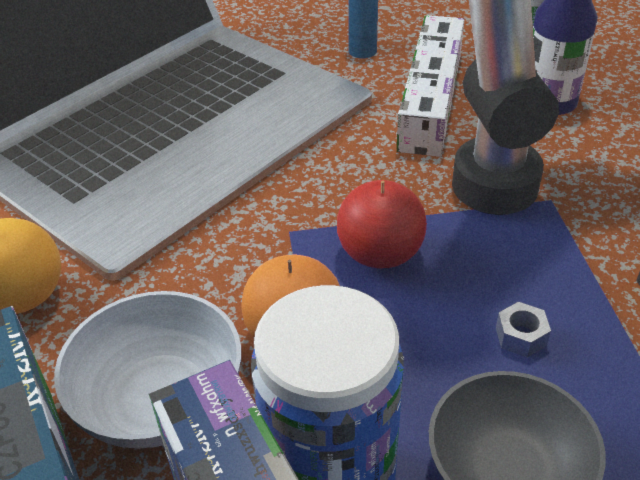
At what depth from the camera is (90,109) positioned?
0.763 metres

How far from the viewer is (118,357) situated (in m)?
0.543

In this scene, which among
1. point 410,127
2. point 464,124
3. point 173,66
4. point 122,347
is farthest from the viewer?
point 173,66

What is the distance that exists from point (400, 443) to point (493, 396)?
66 mm

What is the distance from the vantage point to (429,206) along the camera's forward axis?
0.665 m

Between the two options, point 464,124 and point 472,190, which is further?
point 464,124

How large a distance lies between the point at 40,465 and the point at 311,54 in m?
0.573

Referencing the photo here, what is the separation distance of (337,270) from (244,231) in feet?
0.297

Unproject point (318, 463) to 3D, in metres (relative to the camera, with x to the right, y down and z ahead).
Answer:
(-0.001, 0.112, 0.394)

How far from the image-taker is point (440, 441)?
0.474m

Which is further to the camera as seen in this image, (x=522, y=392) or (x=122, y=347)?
(x=122, y=347)

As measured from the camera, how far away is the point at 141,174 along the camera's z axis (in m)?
0.688

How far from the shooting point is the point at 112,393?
0.528 metres

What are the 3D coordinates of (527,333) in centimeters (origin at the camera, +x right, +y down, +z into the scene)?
(14.2, 6.4, 53.7)

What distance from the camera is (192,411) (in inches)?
12.49

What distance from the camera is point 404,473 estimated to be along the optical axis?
48.1 centimetres

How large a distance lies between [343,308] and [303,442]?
6.9cm
